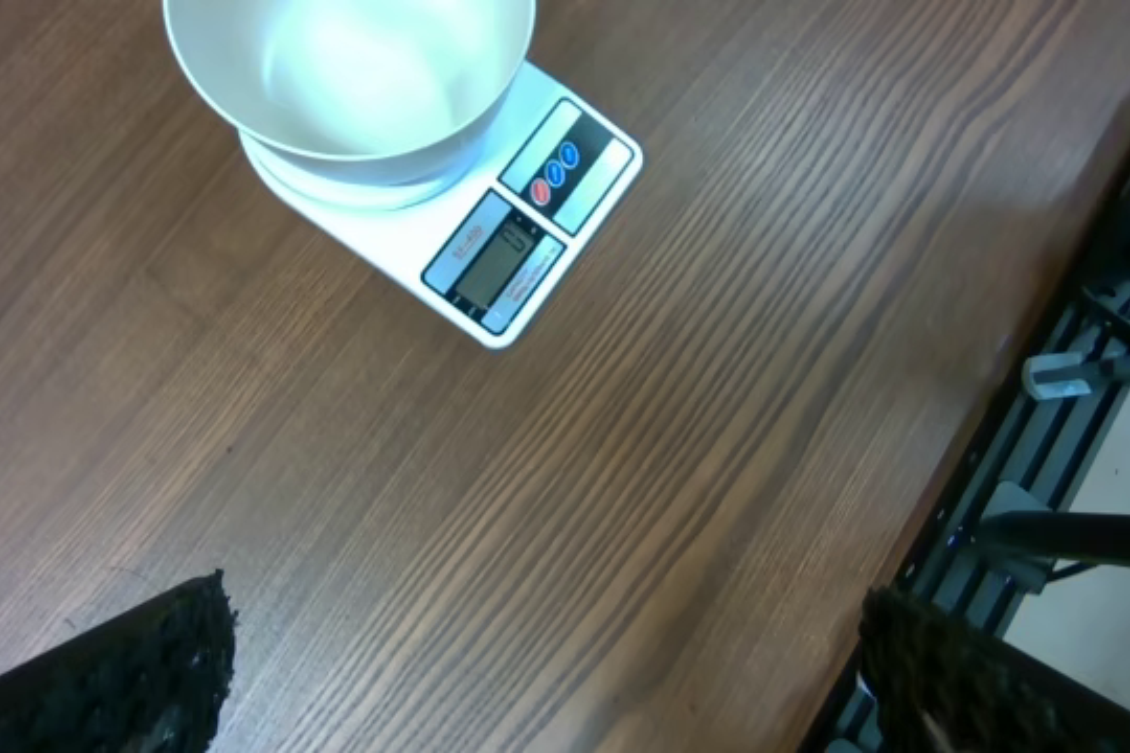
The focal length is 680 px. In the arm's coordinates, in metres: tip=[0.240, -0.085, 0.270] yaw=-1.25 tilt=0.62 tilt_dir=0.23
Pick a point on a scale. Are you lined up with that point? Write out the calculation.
Scale: at (473, 233)
Where the gripper would land, going straight down: (525, 523)
Offset right in the image ~ -0.032 m
Offset up in the image ~ 0.158 m
Image right, in the arm's axes = (cos(yaw), sin(yaw)) = (cos(-1.25), sin(-1.25)) = (0.315, -0.949)
Image up, in the arm's axes = (-sin(yaw), cos(yaw)) = (0.949, 0.315)
Move = offset right * image right + offset up * image up = -0.032 * (0.315, -0.949) + 0.158 * (0.949, 0.315) = (0.140, 0.080) m
Target = tip + move = (0.240, -0.085) + (0.140, 0.080) = (0.380, -0.005) m
Distance to move = sqrt(0.140**2 + 0.080**2) = 0.161 m
Lined up (within 0.02 m)? 0.161 >= 0.02, so no
